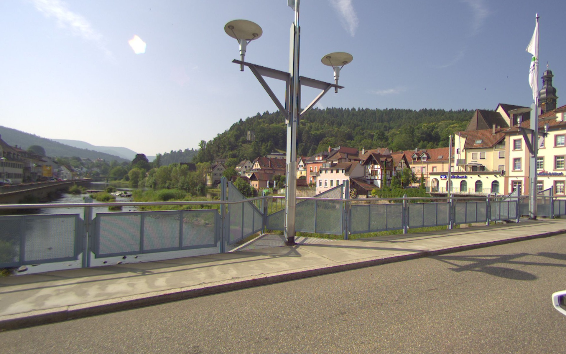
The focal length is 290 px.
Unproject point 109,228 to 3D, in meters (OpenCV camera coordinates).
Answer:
(-2.94, 0.79, 4.87)

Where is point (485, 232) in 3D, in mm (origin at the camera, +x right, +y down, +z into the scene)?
(5671, 1462, 8221)

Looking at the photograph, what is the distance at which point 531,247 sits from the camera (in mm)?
7047

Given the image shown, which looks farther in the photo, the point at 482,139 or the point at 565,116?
the point at 482,139

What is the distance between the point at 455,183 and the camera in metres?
54.5

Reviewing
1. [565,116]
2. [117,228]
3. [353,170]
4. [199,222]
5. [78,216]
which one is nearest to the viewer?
[78,216]

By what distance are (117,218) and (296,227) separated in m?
4.20

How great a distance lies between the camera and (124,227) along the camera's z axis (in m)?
4.94

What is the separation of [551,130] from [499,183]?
10.2 metres

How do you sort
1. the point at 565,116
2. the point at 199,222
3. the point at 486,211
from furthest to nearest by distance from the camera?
the point at 565,116 → the point at 486,211 → the point at 199,222

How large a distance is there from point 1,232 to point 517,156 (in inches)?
2334

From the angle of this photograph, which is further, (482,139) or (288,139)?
(482,139)

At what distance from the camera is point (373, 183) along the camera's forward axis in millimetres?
75937

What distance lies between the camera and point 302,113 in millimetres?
6958

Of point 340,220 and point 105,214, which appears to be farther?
point 340,220

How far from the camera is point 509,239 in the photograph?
26.1 feet

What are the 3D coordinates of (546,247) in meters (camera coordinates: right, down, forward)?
(6.23, 1.57, 6.90)

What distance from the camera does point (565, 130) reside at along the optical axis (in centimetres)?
4135

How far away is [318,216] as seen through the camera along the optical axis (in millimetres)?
7508

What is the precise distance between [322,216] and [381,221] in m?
1.80

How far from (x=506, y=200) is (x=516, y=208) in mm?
3133

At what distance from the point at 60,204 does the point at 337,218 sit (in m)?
5.61

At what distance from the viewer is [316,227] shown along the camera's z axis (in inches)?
295
